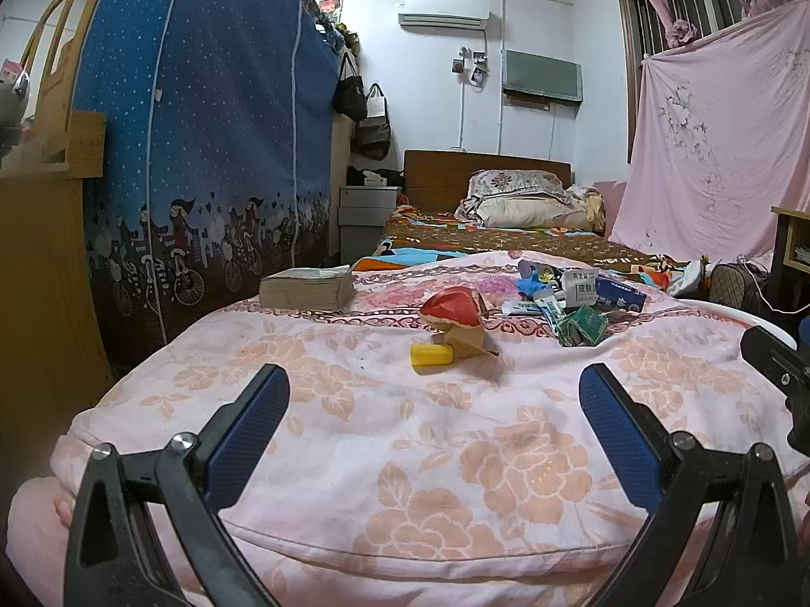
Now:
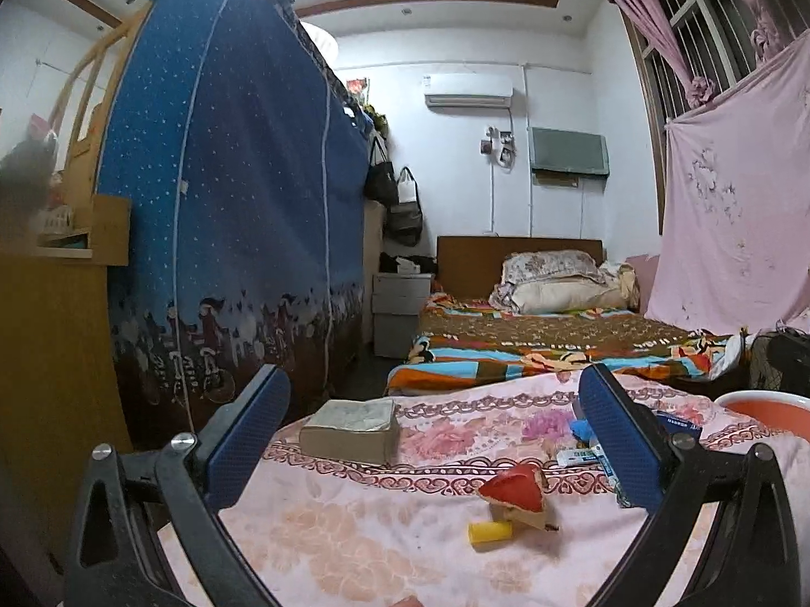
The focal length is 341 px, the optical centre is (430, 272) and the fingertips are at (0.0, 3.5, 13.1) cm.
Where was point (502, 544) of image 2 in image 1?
[443, 368]
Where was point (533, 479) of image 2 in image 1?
[470, 296]
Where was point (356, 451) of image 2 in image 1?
[311, 299]
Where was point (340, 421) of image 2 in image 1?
[297, 275]
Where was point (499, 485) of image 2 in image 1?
[438, 304]
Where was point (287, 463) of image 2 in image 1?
[246, 311]
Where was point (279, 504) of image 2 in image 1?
[236, 341]
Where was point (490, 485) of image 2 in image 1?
[429, 305]
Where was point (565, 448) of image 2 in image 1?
[510, 300]
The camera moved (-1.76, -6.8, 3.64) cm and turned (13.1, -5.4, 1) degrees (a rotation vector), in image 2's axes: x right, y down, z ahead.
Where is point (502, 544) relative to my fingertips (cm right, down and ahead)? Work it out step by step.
Match in image 1: (443, 368)
Lens distortion: too large to triangulate
Estimated depth ≈ 17.4 cm
Right of the camera ≈ 4.9 cm
Down from the camera ≈ 18.7 cm
From the fingertips = (right, down, depth) - fingertips = (4.9, 18.7, 17.4) - (0.0, 3.5, 13.1) = (4.9, 15.2, 4.3) cm
If I closed now, would that point be between the fingertips? no
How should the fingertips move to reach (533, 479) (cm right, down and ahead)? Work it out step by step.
Match in image 1: (470, 296)
Lens distortion: too large to triangulate
Estimated depth ≈ 18.7 cm
Right of the camera ≈ 6.8 cm
Down from the camera ≈ 13.7 cm
From the fingertips = (right, down, depth) - fingertips = (6.8, 13.7, 18.7) - (0.0, 3.5, 13.1) = (6.8, 10.2, 5.6) cm
If I closed now, would that point be between the fingertips? no
